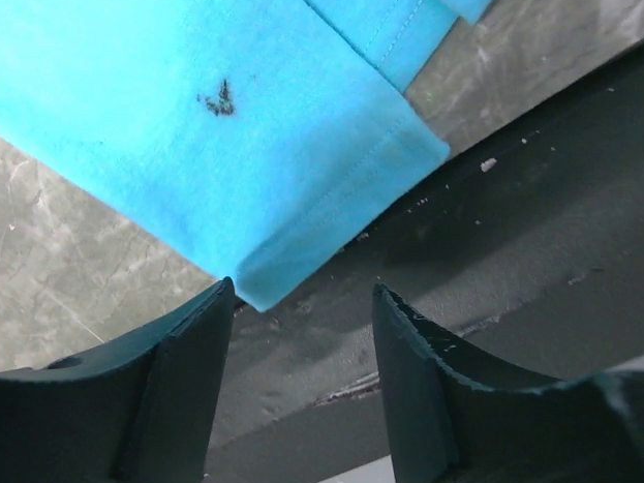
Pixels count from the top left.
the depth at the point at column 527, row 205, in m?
Roughly 0.147m
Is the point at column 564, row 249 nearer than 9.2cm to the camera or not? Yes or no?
No
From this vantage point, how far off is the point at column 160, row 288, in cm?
Roughly 18.0cm
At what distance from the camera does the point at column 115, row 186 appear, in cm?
Roughly 15.2cm
